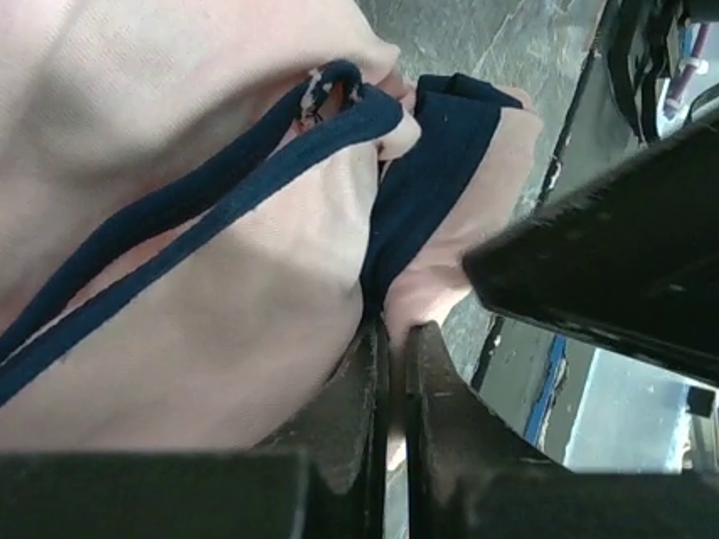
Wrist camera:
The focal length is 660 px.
1. For this photo, is the underwear at (x=76, y=93) or the spot at pixel (x=396, y=58) closer to the camera?
the underwear at (x=76, y=93)
2. For this photo, is the spot at pixel (x=536, y=334) or the spot at pixel (x=383, y=229) closer to the camera?
the spot at pixel (x=383, y=229)
3. For this photo, is the spot at pixel (x=234, y=278) or the spot at pixel (x=431, y=21) closer to the camera?
the spot at pixel (x=234, y=278)
